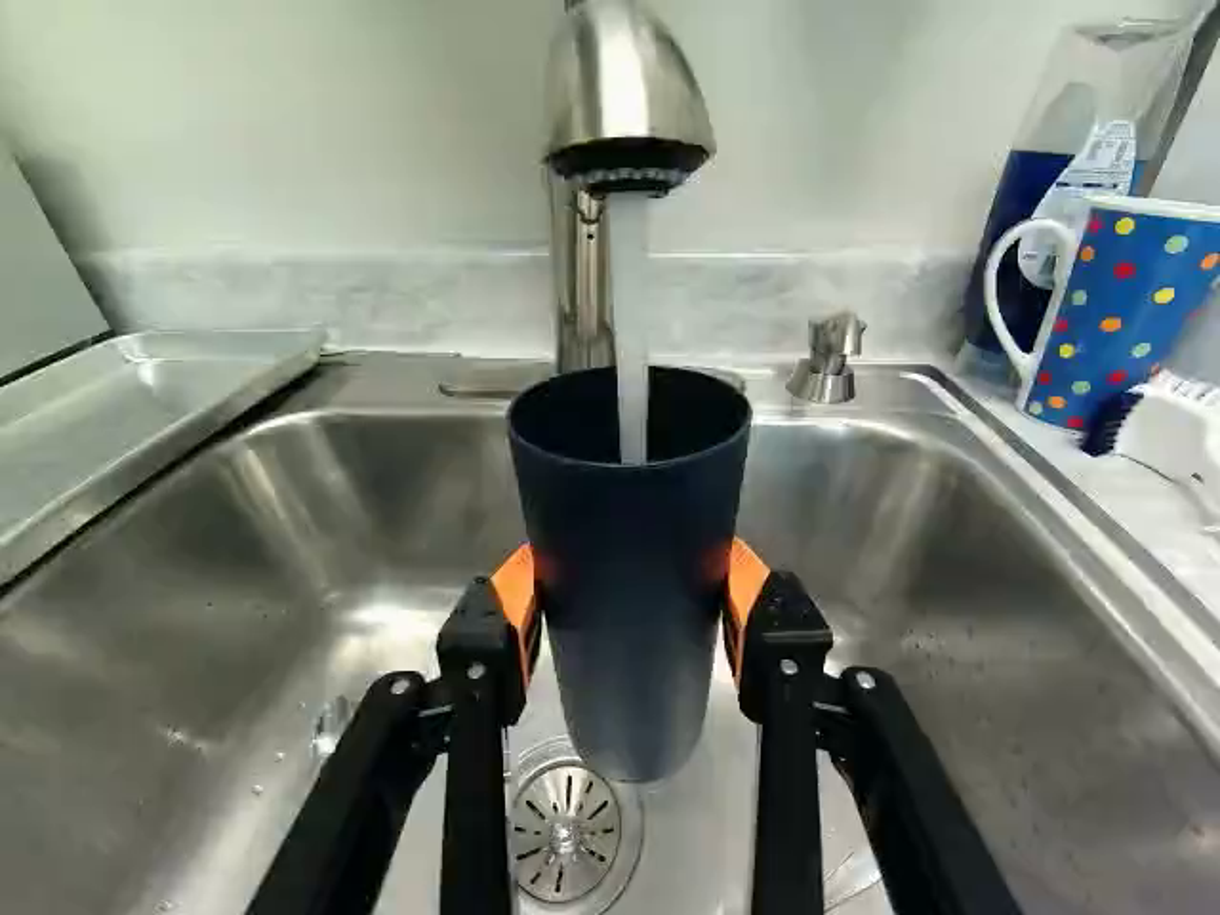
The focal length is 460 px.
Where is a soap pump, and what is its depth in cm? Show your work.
Location: (830, 359)
Edge pixels: (819, 401), (832, 316)
Span in pixels = √((832 − 819)² + (401 − 316)²) = 86 px
Physical span ≈ 6.4 cm
Depth = focal length × physical span / span in pixels = 460 × 6.4 / 86 = 34.2 cm
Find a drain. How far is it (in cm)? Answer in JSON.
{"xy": [567, 833], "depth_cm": 30.2}
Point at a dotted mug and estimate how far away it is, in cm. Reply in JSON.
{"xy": [1123, 304], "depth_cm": 27.2}
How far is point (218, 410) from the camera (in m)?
0.312
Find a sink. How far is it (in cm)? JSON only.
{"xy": [248, 570], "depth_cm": 34.7}
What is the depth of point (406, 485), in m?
0.393
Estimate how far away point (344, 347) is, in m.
0.460
